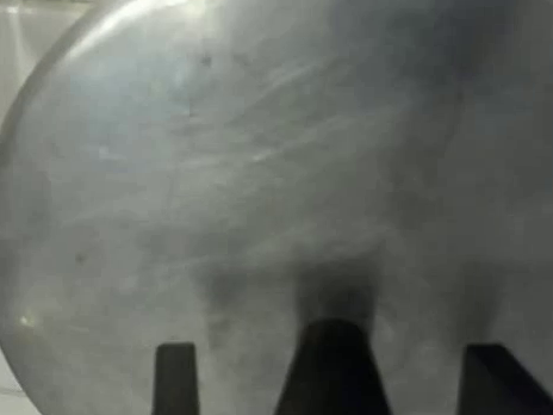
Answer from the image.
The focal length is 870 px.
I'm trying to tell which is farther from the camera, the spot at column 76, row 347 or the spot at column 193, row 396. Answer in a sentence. The spot at column 76, row 347 lies farther out.
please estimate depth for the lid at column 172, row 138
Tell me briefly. Close to 16.1 cm.
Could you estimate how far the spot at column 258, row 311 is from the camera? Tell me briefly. 18.0 cm, roughly.
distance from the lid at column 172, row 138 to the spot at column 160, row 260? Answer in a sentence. It comes to 2.7 cm.
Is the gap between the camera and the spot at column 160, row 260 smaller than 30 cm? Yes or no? yes
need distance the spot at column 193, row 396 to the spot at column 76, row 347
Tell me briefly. Around 6.0 cm, point to point.
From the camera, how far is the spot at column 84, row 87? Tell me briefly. About 15.7 cm.
